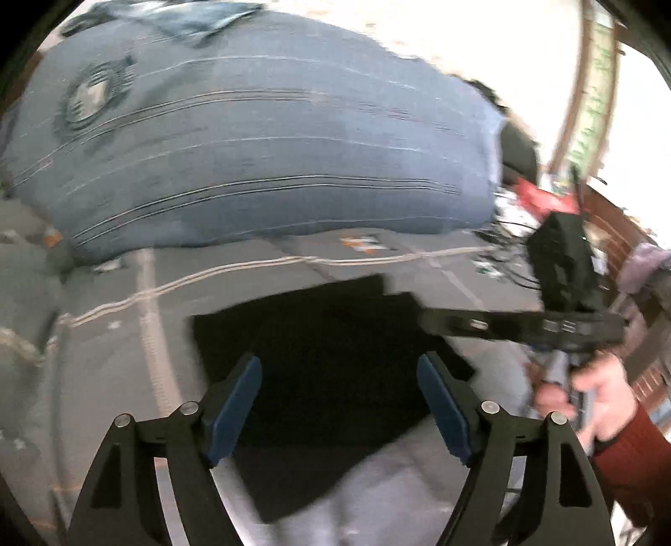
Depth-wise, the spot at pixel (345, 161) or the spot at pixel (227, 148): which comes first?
The spot at pixel (227, 148)

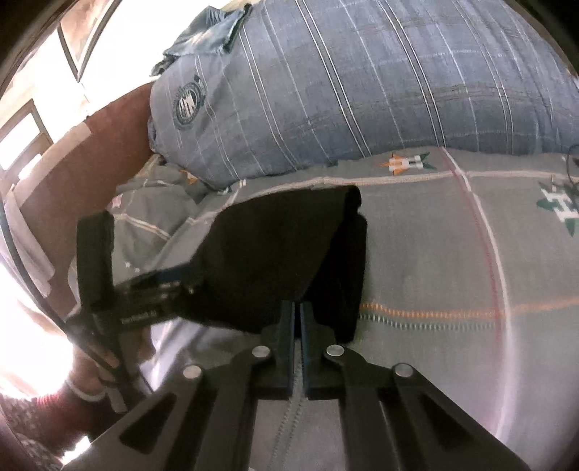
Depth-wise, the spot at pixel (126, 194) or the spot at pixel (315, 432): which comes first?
The spot at pixel (315, 432)

